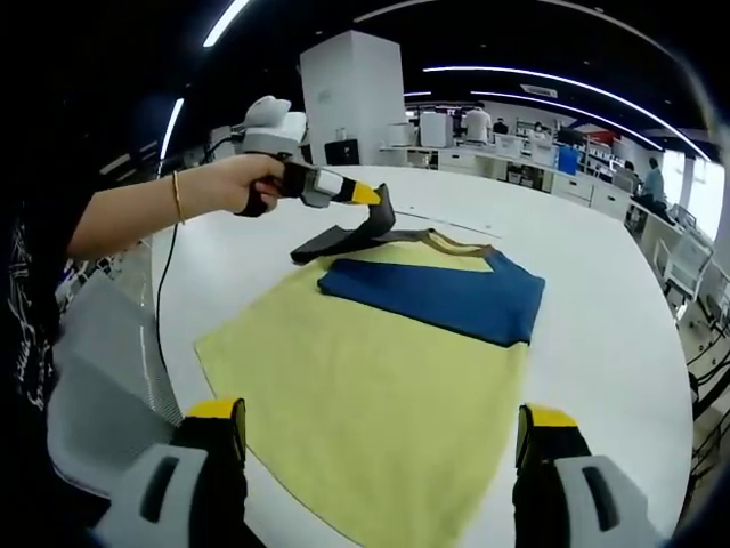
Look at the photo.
> The tan collar near (x=459, y=248): more than 30 cm from the lens or not? (yes/no)
Yes
> The yellow template near (x=353, y=388): more than 50 cm from the lens or not? (yes/no)
No
> The blue garment near (x=438, y=293): more than 20 cm from the lens or not? (yes/no)
Yes
> The spot at pixel (x=456, y=188): more than 200 cm from the lens or not? (yes/no)
No
> The spot at pixel (x=321, y=159): more than 600 cm from the lens or not? (yes/no)
No
> The spot at pixel (x=253, y=295): more than 20 cm from the lens or not? (yes/no)
Yes
> How far apart are the spot at pixel (x=456, y=188) and the blue garment near (x=438, y=293) in real space, point to point? (in centimetres)
58.9
